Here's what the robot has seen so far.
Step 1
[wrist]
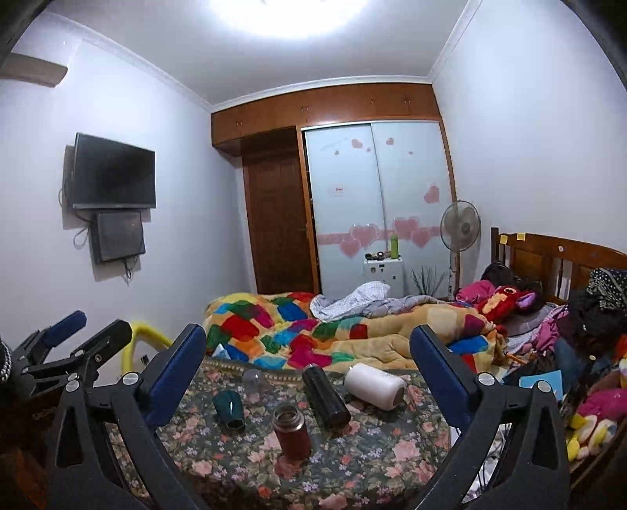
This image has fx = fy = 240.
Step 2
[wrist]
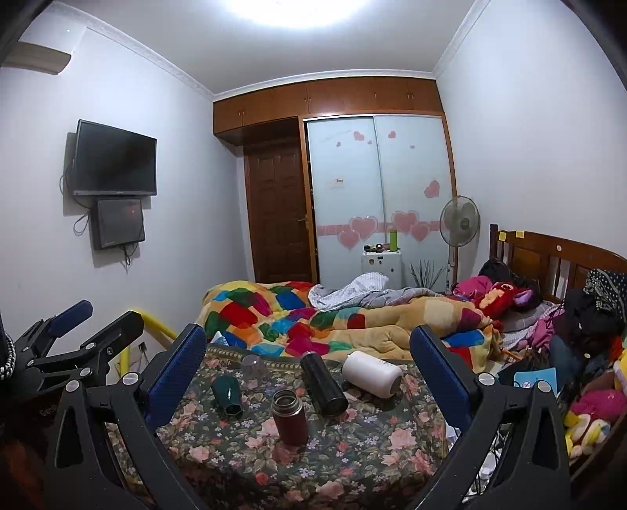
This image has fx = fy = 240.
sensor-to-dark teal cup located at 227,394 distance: 18.7in
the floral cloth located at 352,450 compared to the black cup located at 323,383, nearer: The floral cloth
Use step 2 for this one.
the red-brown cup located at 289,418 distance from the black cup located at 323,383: 6.1in
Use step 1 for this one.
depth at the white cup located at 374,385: 18.4in
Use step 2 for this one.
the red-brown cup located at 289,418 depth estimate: 14.0in
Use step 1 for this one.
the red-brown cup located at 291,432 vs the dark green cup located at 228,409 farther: The dark green cup
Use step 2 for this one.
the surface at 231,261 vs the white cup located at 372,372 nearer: The white cup located at 372,372
